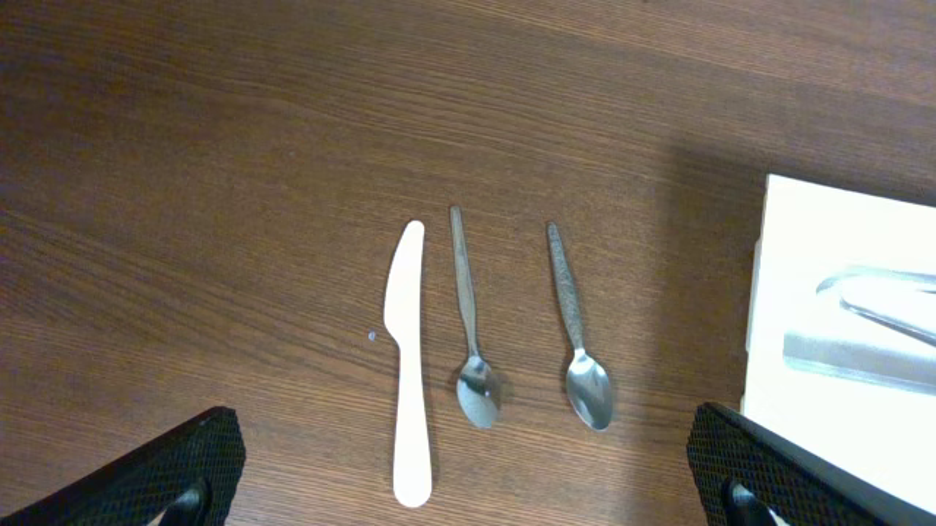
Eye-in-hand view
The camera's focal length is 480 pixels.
[request] Which of left or right would make the claim 'the white knife located at [401, 301] isn't on the gripper's ___' the truth, judging by the camera view?
[reply] right
[request] Scanning this photo from bottom to top, which do you reach first, the white knife located at [401, 301] or the steel spoon located at [590, 389]?
[reply] the steel spoon
